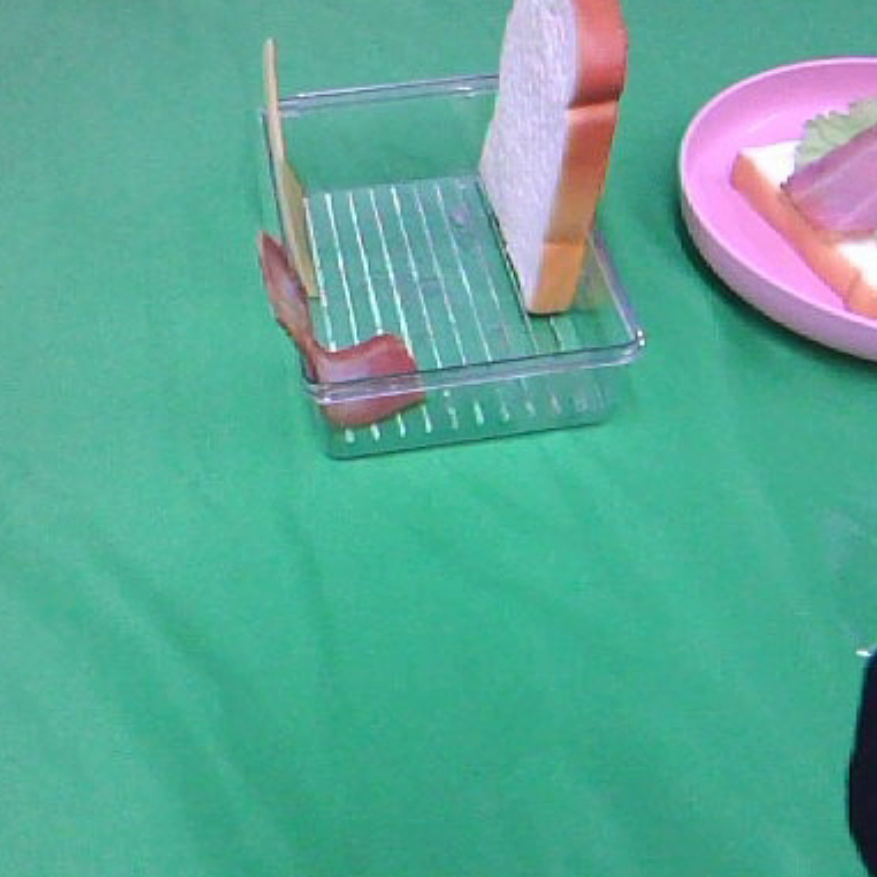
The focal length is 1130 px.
sideways offset the bread slice located at x=562, y=56 vs gripper
I need it in millimeters. No need to be exact. Don't use digits.
Answer: sixty-seven millimetres right
Tell me whether the jaws would still fall short of the bread slice located at x=562, y=56 once pushed 200 millimetres along their axis. Return a boolean.
Answer: true
